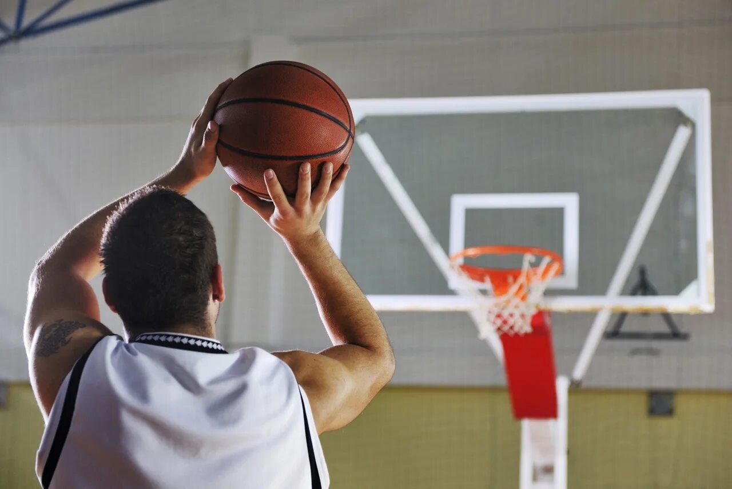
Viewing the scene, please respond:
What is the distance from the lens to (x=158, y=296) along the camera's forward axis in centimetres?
125

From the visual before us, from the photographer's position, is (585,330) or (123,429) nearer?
(123,429)

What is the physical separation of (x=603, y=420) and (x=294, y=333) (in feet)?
8.16

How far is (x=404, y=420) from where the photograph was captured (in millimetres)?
6566

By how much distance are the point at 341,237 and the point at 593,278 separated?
5.74ft

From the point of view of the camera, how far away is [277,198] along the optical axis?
142cm

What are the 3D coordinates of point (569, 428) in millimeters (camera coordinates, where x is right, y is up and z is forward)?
(1522, -1372, 6297)

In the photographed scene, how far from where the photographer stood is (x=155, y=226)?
4.11ft

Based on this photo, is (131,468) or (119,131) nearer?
(131,468)

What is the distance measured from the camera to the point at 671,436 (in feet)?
20.1

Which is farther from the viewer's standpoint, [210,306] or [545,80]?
[545,80]

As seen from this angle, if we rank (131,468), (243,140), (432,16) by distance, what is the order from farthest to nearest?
(432,16) → (243,140) → (131,468)

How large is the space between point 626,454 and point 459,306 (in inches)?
85.0

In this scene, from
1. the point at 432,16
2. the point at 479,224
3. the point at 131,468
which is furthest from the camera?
the point at 432,16

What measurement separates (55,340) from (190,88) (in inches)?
257

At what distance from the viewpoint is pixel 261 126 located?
1676mm

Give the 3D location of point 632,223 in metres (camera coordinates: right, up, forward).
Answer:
(1.95, 0.16, 6.20)

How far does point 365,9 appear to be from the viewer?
737 centimetres

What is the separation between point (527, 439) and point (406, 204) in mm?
1764

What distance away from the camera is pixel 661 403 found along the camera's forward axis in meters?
6.20

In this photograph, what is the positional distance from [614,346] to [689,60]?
2.35m

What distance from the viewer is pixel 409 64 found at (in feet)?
23.5

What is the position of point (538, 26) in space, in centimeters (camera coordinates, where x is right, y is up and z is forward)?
(143, 180, 698)
